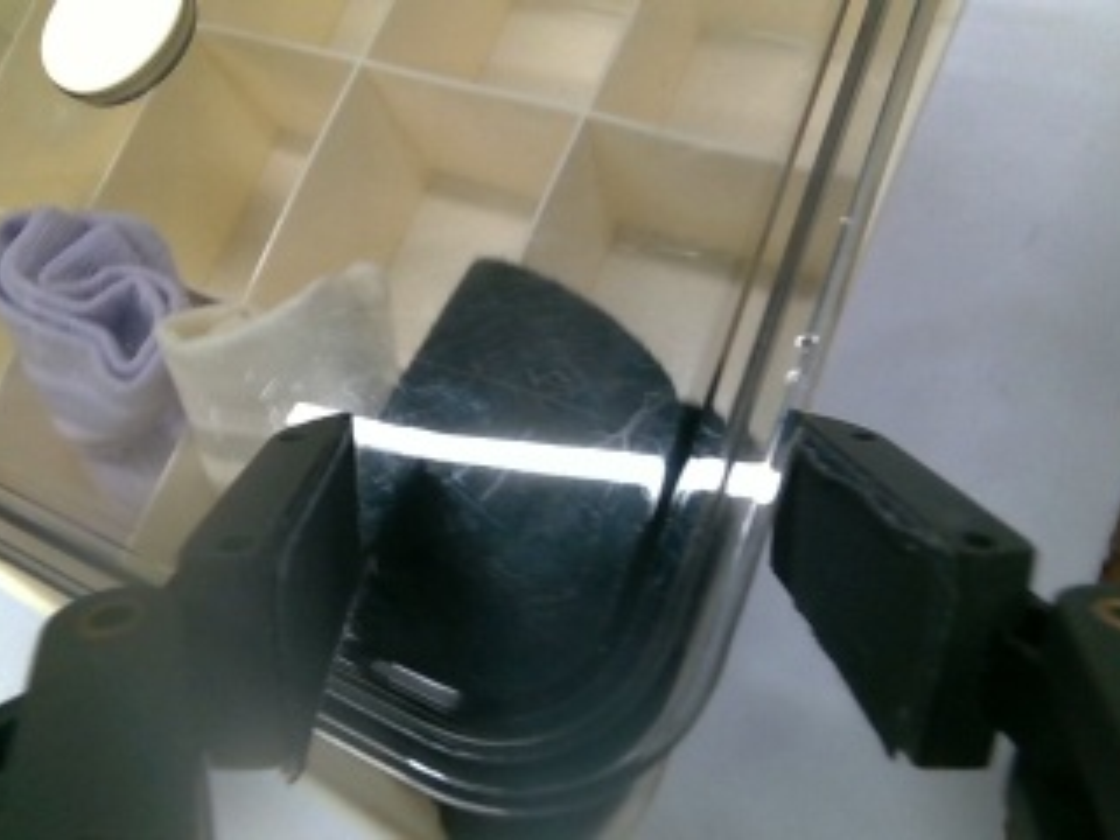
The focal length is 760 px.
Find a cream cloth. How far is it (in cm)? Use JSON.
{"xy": [285, 351], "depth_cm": 13.2}
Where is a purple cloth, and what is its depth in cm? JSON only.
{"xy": [82, 316], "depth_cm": 15.1}
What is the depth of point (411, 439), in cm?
12.1
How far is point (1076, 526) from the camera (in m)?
0.156
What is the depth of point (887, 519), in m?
0.074
